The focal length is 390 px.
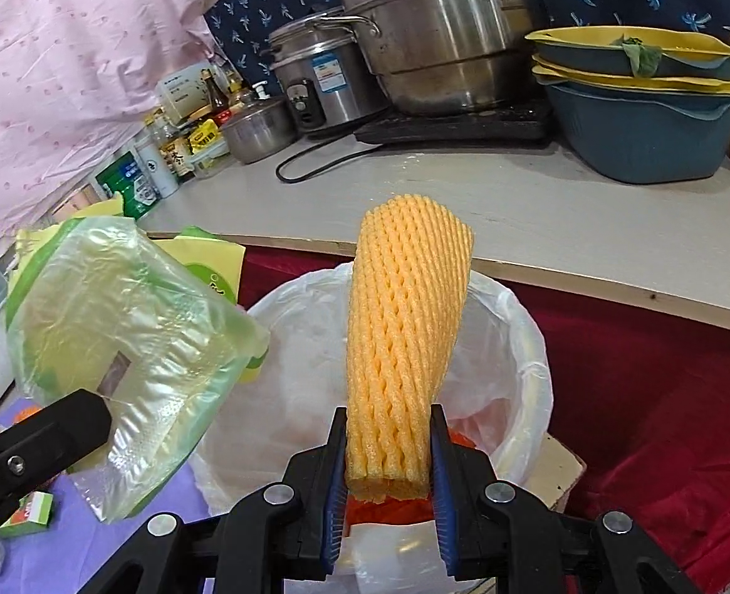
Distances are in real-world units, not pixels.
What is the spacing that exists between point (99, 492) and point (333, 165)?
54.2cm

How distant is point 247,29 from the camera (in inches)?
37.77

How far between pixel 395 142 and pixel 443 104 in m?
0.129

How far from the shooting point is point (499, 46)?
37.2cm

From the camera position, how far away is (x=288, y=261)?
552 millimetres

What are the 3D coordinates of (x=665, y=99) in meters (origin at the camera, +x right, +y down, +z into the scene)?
(0.232, -0.164, 0.209)

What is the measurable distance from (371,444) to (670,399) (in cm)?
41.6

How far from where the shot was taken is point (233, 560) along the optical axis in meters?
0.055

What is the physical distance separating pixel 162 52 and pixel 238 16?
267mm

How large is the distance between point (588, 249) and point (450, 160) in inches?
9.72

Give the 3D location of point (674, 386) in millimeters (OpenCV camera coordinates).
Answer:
(331, 90, 311)

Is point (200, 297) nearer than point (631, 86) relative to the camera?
Yes

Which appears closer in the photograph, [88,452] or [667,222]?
[88,452]

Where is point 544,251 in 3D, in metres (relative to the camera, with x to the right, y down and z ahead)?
(0.130, -0.035, 0.262)

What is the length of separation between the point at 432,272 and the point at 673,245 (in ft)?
0.712

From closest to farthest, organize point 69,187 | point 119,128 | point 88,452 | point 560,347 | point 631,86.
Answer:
point 88,452 < point 631,86 < point 560,347 < point 69,187 < point 119,128

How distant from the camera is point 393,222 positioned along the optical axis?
16.7 centimetres

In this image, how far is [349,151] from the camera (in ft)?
1.996

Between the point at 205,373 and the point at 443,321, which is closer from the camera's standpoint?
the point at 205,373

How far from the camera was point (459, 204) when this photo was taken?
35.6cm

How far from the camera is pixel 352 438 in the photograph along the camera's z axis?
9.7 centimetres

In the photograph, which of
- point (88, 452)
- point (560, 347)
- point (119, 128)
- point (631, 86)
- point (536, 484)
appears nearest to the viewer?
point (88, 452)

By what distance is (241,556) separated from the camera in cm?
5.7
